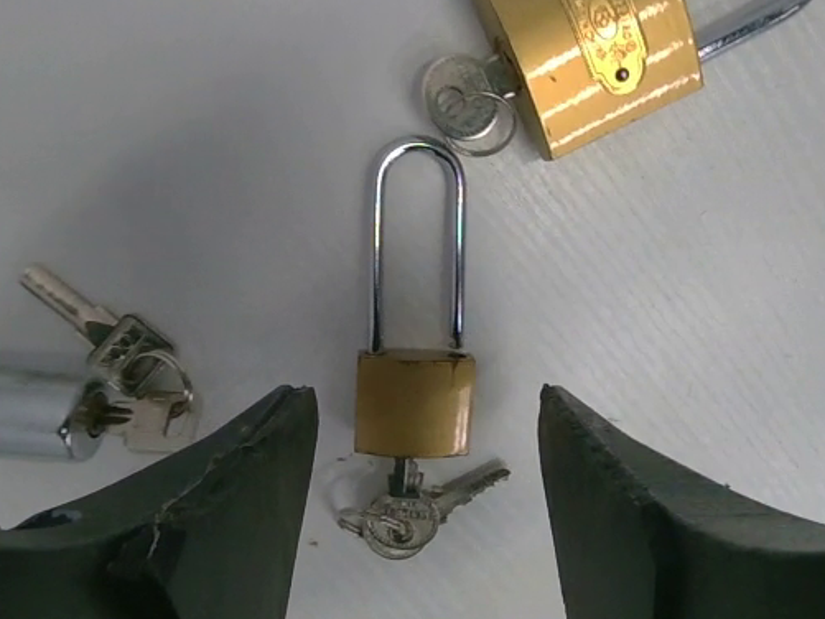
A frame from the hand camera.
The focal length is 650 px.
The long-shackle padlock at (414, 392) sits 0.011 m from the gripper's fingertips.
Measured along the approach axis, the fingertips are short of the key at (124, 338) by 0.018 m.
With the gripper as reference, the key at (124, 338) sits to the left.
